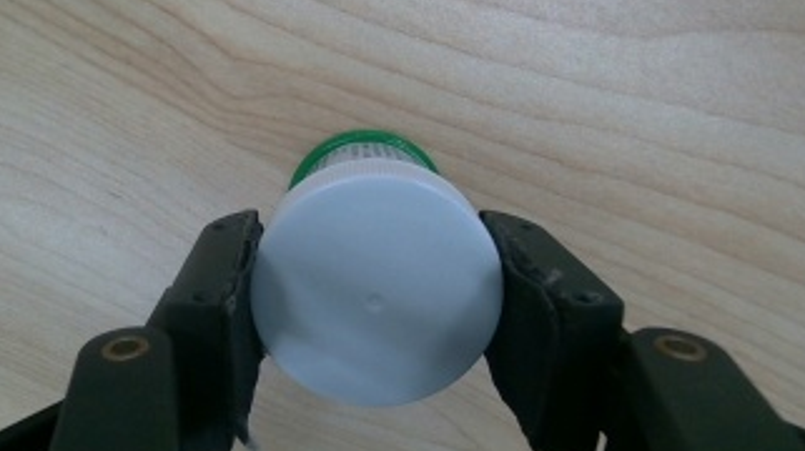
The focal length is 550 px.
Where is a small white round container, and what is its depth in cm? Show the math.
Pixel: (372, 284)
Opposite edges: (287, 194), (466, 373)
Apparent size = sqrt((466 - 287)**2 + (373 - 194)**2) = 253 px
Real size ~ 3.6 cm
Depth = focal length * real size / apparent size = 550 * 3.6 / 253 = 7.8 cm
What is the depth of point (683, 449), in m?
0.052
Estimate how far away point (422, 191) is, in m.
0.072
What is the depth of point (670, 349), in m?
0.066
